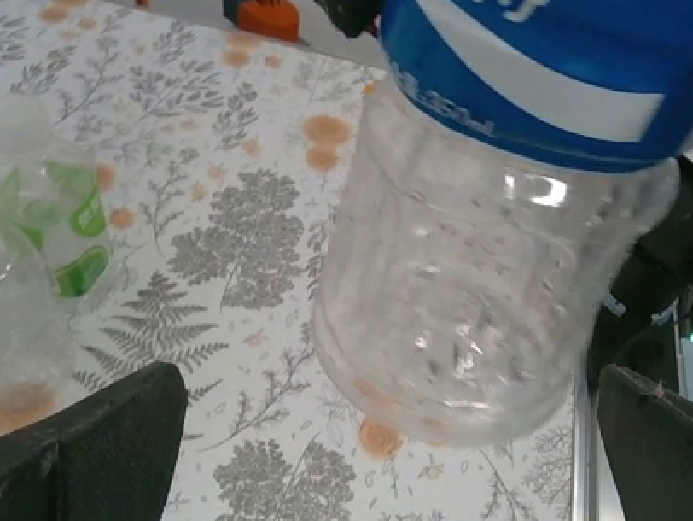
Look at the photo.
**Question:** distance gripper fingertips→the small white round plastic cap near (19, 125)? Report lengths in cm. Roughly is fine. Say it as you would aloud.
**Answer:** thirty-four centimetres

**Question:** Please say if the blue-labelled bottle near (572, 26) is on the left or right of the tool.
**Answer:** right

